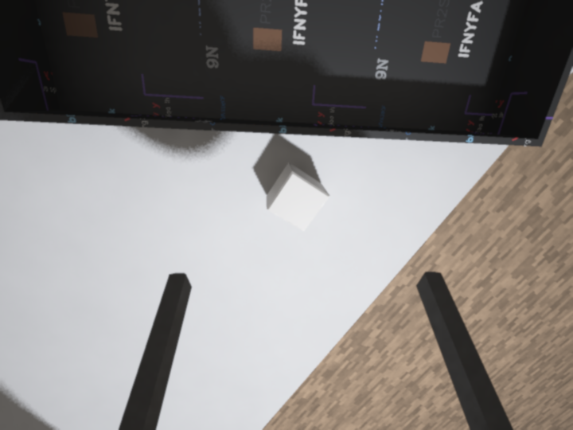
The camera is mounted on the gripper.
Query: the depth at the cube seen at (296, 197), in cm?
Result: 16.7 centimeters
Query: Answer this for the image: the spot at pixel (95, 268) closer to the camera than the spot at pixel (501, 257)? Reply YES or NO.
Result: YES
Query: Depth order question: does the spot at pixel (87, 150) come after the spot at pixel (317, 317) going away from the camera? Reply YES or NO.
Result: NO
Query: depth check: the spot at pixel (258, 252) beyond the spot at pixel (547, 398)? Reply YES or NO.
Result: NO
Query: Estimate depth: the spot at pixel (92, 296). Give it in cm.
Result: 21.5 centimeters
